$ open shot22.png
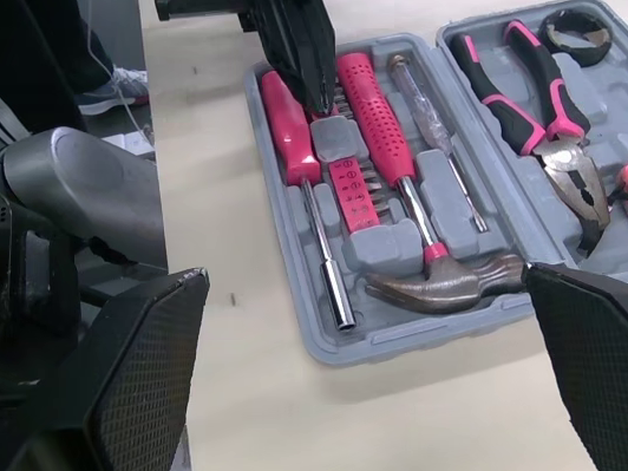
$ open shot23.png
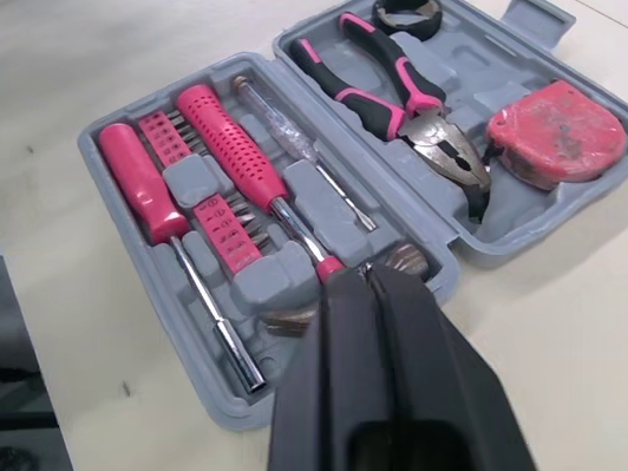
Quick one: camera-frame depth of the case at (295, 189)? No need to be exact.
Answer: 236 millimetres
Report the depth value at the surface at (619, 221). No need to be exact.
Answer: 227 millimetres
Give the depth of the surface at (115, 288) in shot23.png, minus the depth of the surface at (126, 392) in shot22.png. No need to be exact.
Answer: 171 millimetres
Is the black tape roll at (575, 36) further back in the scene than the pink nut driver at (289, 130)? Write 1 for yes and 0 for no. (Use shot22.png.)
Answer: 1
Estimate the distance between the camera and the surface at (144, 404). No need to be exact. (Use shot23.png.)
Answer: 201 millimetres
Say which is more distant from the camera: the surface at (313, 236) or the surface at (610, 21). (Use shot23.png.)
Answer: the surface at (610, 21)
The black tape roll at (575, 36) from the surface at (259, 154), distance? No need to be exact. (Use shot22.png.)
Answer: 229 millimetres
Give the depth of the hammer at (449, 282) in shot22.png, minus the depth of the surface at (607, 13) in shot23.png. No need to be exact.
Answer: -100 millimetres
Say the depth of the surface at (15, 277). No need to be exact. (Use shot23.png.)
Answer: 246 millimetres
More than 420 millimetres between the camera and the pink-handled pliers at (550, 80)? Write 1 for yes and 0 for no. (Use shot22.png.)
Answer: 0
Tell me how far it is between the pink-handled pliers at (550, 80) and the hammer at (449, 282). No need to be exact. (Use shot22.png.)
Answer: 151 millimetres
